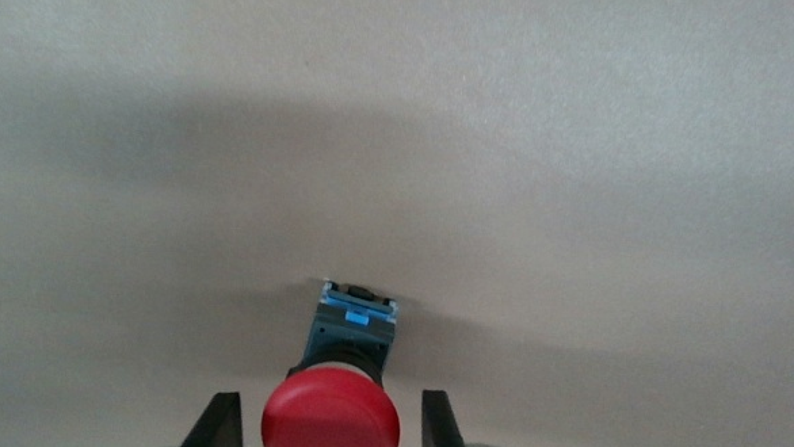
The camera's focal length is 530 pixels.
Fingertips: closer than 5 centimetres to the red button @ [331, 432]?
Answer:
Yes
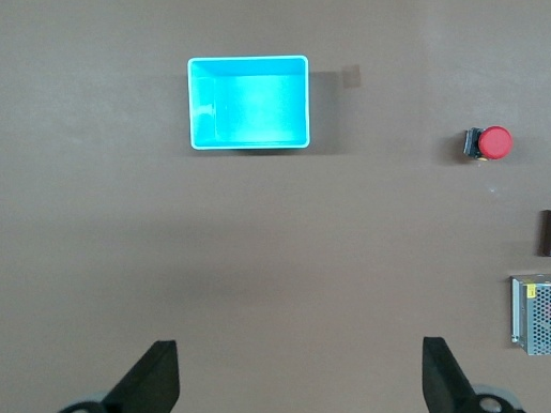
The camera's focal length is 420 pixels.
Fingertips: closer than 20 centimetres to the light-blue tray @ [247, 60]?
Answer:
No
